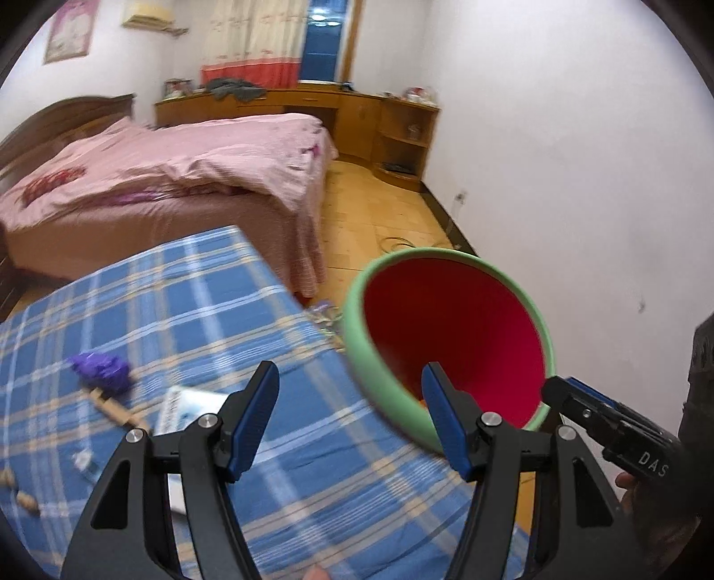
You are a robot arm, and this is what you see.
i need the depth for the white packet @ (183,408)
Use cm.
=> 15.0 cm
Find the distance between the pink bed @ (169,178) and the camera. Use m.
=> 0.650 m
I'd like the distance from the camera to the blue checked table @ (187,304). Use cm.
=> 24.8 cm
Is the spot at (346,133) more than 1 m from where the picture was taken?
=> yes
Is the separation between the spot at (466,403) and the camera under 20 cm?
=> yes
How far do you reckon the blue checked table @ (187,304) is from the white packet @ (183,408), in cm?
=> 13.2 cm
